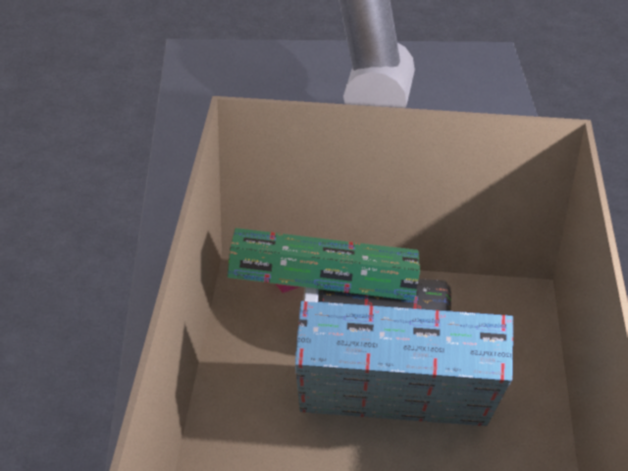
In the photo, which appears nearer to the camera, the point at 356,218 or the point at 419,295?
the point at 419,295

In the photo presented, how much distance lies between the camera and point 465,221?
4.266 feet

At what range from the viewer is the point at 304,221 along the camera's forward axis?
131.8 centimetres

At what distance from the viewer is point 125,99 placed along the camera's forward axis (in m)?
3.093

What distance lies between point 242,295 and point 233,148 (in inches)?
6.67

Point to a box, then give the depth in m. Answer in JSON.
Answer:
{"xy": [402, 363], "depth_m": 1.014}

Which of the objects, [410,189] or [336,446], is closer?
[336,446]

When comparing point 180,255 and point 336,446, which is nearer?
point 180,255

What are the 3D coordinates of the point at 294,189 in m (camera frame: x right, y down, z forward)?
(-0.021, -0.051, 1.291)

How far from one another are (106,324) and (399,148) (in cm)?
130.6

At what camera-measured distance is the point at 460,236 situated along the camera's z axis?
1.315 m

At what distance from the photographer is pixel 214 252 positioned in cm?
128.8

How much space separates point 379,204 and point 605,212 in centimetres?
29.0

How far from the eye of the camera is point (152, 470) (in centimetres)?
97.9

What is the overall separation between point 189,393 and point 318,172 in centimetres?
28.4

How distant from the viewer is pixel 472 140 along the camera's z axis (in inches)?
48.53

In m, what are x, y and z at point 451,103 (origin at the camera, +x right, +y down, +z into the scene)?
(0.197, -0.188, 1.645)

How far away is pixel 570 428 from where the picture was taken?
3.817 ft
